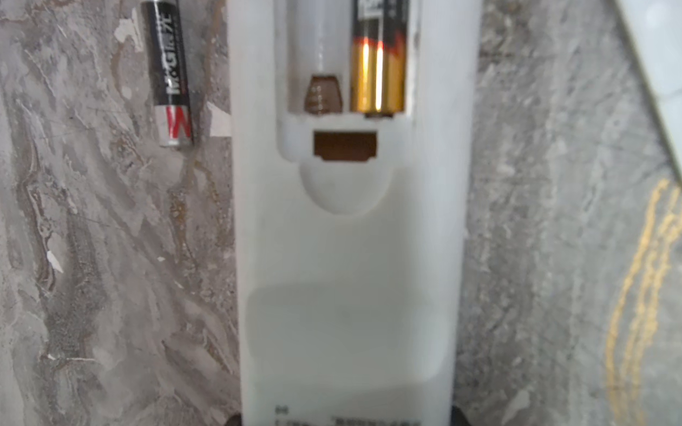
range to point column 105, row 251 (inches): 6.2
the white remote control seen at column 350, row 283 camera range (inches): 2.8
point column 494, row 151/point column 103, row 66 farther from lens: point column 103, row 66
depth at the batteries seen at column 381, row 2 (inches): 2.5
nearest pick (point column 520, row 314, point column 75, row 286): point column 520, row 314
